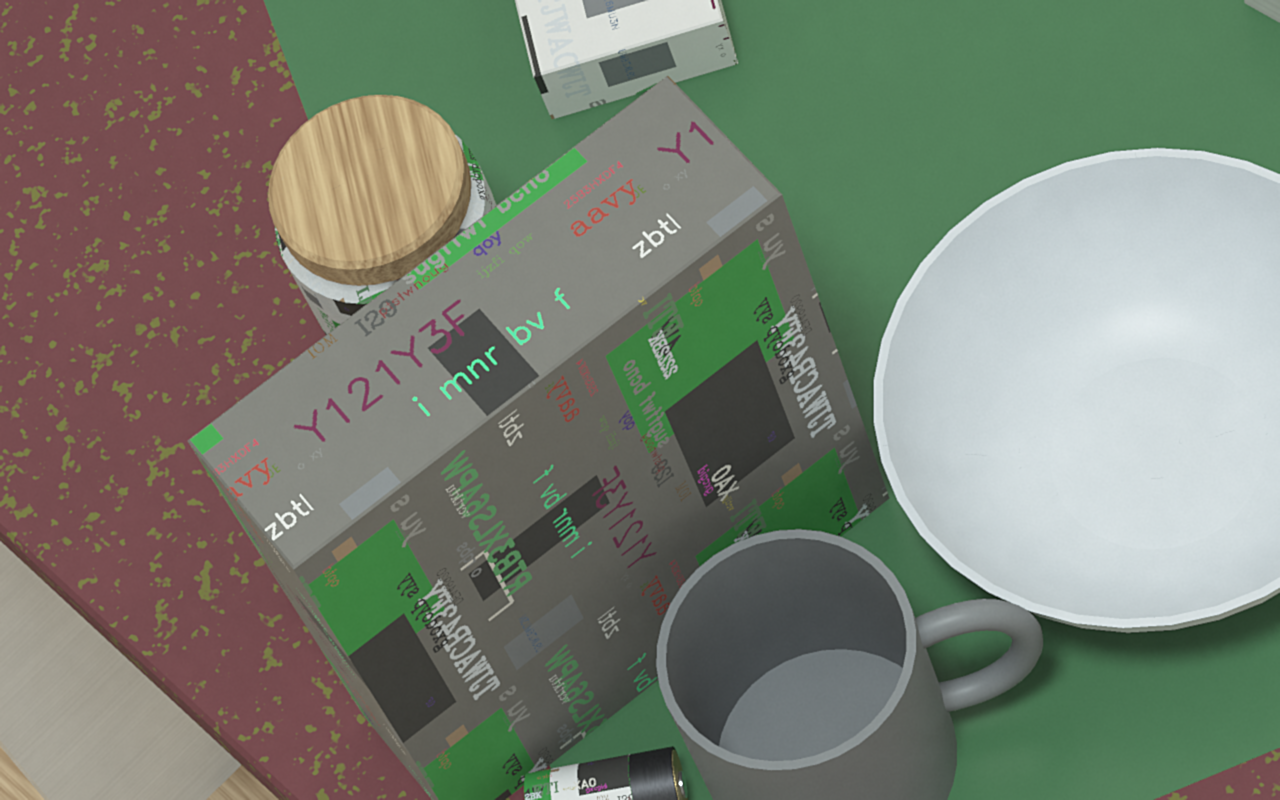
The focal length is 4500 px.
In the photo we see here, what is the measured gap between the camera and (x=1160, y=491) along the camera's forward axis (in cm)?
150.0

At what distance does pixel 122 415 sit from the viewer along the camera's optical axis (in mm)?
1603

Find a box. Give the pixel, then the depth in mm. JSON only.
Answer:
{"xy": [549, 446], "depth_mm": 1363}

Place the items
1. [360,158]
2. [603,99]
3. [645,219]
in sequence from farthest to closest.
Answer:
[603,99] → [360,158] → [645,219]

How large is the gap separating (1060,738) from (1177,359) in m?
0.14

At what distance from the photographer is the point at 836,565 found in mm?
1436

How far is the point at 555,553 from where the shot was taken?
1409 mm

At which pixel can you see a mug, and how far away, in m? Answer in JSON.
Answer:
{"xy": [822, 672], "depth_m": 1.495}

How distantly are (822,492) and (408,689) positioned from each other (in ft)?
0.55

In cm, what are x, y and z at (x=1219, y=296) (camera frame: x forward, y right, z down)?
(151.9, 19.6, -3.5)

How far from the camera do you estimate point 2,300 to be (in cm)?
163.7

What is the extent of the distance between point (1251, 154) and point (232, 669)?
39.4 centimetres

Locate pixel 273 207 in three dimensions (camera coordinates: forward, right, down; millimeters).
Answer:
(1482, -121, -63)

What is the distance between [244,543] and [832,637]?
21.8 centimetres

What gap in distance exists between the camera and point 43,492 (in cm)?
159.5

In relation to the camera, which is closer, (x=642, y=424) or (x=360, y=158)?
(x=642, y=424)

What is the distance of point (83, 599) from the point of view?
1571mm

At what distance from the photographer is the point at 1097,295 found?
152.8 cm

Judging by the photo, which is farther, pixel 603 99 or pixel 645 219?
pixel 603 99
